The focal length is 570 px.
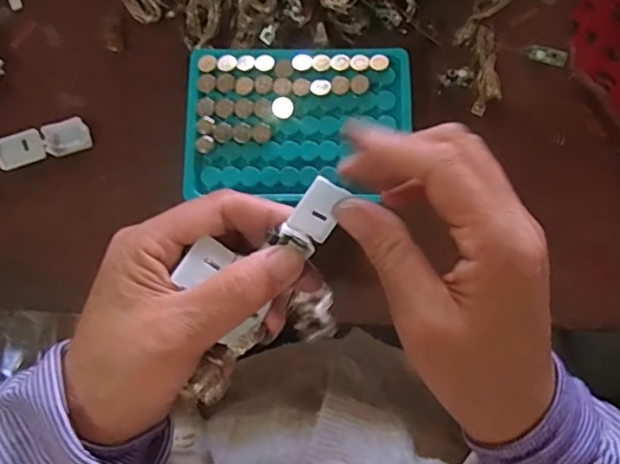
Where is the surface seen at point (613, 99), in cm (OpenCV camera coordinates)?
(19.7, -8.6, 35.5)

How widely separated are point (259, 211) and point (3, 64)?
242 mm

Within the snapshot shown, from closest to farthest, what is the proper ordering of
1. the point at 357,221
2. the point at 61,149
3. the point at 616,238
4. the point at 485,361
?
the point at 485,361
the point at 357,221
the point at 616,238
the point at 61,149

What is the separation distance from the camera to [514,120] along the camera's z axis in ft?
1.199

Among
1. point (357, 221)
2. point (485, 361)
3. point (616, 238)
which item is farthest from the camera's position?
point (616, 238)

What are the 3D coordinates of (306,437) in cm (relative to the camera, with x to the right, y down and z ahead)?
(-0.2, 12.4, 34.6)

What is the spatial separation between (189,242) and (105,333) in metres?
0.052

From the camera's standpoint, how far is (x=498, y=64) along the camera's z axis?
37.1 cm

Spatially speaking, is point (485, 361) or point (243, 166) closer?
point (485, 361)

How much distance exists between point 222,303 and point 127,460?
0.297 ft

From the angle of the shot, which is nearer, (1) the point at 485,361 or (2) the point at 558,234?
(1) the point at 485,361

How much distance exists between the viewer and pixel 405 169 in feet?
0.762

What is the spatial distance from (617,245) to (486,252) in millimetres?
176

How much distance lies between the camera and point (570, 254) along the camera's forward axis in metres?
0.335

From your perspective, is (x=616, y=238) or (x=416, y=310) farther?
(x=616, y=238)

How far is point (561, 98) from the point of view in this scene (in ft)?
1.190

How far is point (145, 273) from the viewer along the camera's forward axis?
24.9 cm

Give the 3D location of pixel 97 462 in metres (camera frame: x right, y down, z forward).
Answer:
(-0.087, 0.094, 0.240)

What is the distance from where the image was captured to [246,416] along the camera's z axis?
381 mm

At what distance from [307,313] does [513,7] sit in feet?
0.845

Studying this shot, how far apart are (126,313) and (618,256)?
0.281 m

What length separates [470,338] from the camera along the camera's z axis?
217mm

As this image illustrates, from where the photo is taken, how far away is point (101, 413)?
23.9 centimetres
